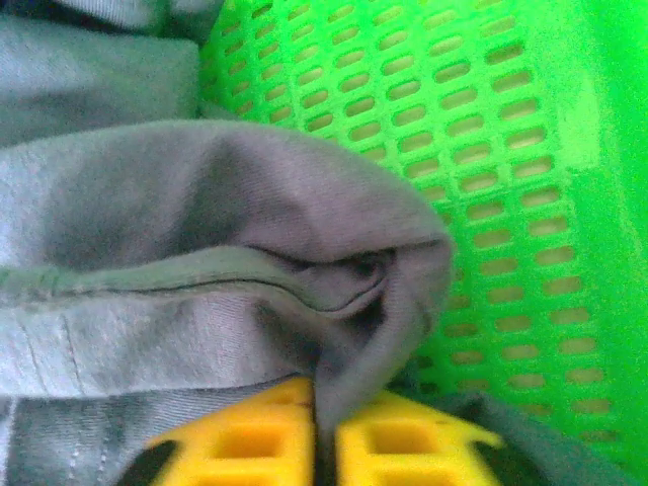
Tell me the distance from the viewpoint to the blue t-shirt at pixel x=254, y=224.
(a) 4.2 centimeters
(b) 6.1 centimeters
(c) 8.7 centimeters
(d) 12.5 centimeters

(c)

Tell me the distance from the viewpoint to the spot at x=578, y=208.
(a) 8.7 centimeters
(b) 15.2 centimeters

(a)

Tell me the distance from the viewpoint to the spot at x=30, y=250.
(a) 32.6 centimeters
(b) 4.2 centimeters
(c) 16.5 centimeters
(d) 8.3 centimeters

(d)

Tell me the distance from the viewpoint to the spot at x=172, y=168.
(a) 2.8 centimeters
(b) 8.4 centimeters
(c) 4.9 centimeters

(b)

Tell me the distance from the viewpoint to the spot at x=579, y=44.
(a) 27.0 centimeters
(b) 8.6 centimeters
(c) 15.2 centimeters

(b)

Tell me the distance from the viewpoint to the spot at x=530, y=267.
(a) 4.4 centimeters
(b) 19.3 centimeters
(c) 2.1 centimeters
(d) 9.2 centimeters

(d)

